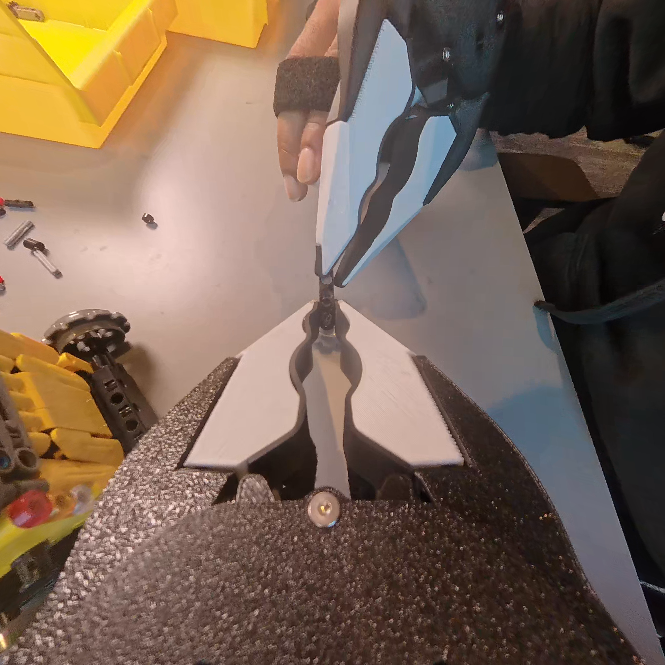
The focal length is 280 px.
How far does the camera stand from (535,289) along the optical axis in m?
0.246

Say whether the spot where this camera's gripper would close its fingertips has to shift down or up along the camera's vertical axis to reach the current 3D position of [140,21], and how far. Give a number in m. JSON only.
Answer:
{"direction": "up", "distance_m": 0.262}

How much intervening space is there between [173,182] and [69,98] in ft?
0.254

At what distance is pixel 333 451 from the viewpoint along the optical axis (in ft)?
0.568

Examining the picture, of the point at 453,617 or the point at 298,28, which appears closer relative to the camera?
the point at 453,617

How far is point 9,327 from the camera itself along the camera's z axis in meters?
0.177

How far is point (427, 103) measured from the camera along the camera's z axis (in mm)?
142

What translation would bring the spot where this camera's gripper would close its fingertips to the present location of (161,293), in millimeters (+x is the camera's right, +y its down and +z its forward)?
(-123, -14, 48)

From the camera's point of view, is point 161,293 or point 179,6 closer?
point 161,293

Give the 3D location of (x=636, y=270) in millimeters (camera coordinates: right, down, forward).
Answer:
(210, -43, 193)

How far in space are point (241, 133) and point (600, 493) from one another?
0.415m

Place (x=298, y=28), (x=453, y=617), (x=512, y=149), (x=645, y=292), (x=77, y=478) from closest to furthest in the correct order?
(x=453, y=617) < (x=77, y=478) < (x=645, y=292) < (x=298, y=28) < (x=512, y=149)

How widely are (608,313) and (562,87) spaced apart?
0.720 ft

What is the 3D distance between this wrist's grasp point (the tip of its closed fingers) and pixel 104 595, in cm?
12.8

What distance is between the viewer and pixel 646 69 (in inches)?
8.76

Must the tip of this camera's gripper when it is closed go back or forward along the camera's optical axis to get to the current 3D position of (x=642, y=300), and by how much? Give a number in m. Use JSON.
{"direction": "forward", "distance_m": 0.023}

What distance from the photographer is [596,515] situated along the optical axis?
0.581ft

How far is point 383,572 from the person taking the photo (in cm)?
4.4

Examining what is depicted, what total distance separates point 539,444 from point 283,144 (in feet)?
0.820

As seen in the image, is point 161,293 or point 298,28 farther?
point 298,28

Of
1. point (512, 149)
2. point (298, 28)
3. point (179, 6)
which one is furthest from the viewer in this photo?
point (512, 149)

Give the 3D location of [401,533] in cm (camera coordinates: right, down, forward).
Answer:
(1.2, 3.5, 4.9)

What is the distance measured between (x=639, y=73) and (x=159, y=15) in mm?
430

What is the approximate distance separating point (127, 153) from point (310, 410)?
278 mm

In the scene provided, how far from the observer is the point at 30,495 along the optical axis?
0.068 metres

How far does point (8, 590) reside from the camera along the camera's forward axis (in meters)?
0.091

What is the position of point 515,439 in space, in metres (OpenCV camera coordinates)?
(0.125, 0.073, 0.190)
